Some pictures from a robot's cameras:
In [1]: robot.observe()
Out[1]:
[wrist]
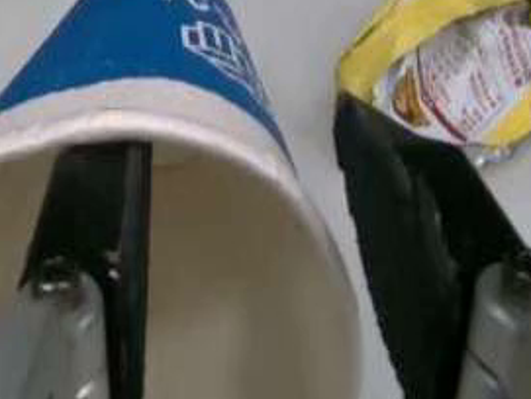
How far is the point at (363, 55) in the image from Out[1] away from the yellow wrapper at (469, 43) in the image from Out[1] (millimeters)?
44
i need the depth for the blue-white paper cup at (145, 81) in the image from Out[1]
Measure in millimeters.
127
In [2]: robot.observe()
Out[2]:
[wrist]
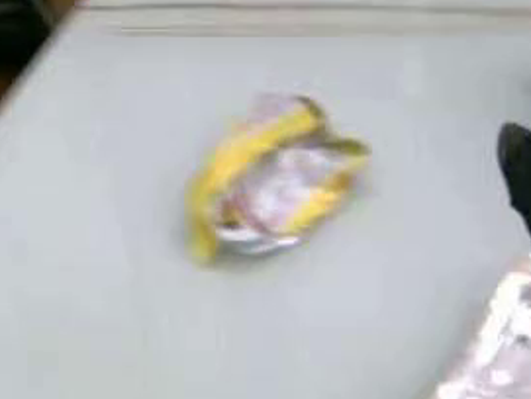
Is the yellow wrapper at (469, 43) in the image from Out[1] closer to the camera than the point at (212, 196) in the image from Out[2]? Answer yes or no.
Yes
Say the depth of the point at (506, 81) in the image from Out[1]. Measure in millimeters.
241
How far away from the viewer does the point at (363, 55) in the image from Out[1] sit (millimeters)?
220
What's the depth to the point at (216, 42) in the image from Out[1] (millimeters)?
156
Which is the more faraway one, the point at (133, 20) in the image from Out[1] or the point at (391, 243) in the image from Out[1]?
point at (133, 20) in the image from Out[1]
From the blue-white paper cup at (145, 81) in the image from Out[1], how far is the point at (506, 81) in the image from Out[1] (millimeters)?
160
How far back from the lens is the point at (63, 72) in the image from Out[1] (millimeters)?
131
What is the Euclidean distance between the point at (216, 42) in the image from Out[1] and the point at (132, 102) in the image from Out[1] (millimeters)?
43
